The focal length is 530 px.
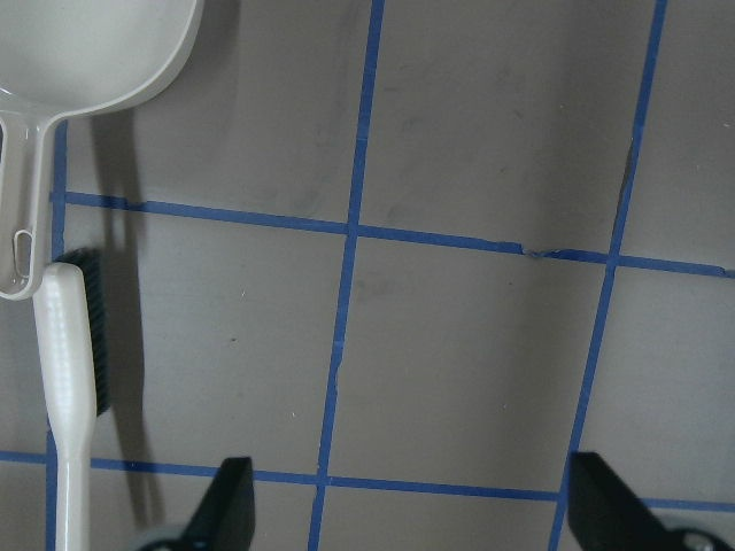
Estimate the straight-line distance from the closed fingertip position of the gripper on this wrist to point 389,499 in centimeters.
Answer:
37.9

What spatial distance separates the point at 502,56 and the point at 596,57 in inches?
3.14

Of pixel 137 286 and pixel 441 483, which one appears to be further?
pixel 441 483

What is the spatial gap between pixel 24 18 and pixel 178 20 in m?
0.119

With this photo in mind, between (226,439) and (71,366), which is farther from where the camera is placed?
(226,439)

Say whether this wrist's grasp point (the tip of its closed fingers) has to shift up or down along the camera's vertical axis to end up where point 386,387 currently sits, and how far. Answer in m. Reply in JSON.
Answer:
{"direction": "down", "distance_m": 0.043}

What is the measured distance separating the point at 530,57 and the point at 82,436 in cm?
47.5

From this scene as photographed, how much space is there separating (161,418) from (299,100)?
30.3cm

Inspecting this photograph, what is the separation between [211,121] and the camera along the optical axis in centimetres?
43.4

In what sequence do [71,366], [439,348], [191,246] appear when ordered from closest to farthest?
[71,366], [191,246], [439,348]

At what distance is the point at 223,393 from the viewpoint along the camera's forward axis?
18.77 inches

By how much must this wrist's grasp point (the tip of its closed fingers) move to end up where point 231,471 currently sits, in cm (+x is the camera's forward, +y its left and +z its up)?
(-2.5, 4.7, 0.8)

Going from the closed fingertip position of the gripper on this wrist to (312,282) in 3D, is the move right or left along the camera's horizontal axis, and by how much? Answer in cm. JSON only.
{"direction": "left", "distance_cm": 6.1}

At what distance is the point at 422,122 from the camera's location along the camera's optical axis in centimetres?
44.4

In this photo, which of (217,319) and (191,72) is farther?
(217,319)

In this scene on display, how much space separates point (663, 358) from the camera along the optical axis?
19.63 inches

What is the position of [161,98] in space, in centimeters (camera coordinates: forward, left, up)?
(42.9, 16.7, 14.4)

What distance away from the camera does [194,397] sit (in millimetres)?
476

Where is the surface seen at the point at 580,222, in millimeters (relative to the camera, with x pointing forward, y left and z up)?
(468, -186, 48)

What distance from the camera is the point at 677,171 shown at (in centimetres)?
46.5

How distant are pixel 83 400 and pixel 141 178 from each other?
18.3cm

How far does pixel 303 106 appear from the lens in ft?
1.430

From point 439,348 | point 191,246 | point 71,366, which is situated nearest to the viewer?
point 71,366

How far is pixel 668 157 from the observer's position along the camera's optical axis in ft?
1.517

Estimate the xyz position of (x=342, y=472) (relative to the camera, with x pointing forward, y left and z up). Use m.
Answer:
(0.498, 0.024, -0.182)

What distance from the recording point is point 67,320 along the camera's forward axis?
400mm

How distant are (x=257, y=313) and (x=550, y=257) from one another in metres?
0.263
